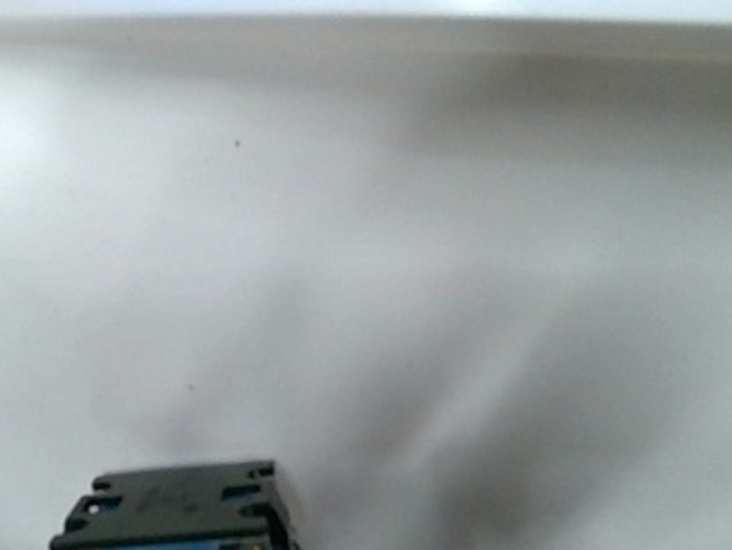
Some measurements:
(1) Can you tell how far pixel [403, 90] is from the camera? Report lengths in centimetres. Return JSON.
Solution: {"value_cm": 13.2}
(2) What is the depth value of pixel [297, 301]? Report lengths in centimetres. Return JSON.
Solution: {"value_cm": 13.6}
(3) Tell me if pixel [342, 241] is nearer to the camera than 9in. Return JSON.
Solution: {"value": true}
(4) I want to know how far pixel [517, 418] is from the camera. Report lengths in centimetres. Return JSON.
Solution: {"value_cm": 14.3}
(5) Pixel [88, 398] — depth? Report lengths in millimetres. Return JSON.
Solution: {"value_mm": 136}
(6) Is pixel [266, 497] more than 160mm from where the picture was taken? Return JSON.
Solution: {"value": false}
